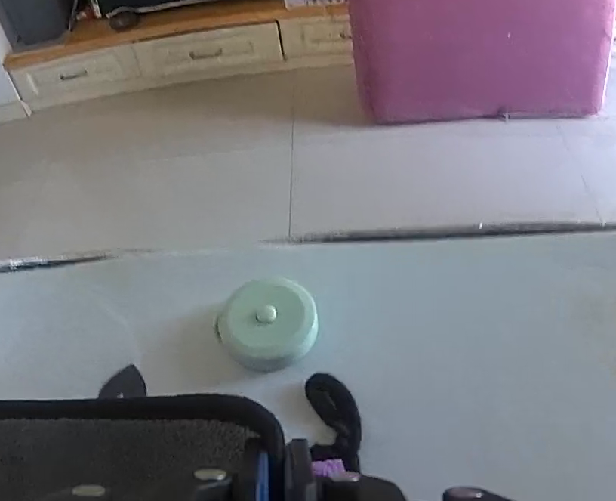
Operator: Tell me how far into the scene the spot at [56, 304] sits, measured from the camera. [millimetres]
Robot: 315 millimetres
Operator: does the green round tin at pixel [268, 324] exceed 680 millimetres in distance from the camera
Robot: No
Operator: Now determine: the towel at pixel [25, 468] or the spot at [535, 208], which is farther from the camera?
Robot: The spot at [535, 208]
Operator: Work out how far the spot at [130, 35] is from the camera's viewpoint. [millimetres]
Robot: 1682 millimetres
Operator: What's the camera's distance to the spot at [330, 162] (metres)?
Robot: 1.493 metres
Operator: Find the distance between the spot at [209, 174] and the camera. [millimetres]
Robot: 1514 millimetres
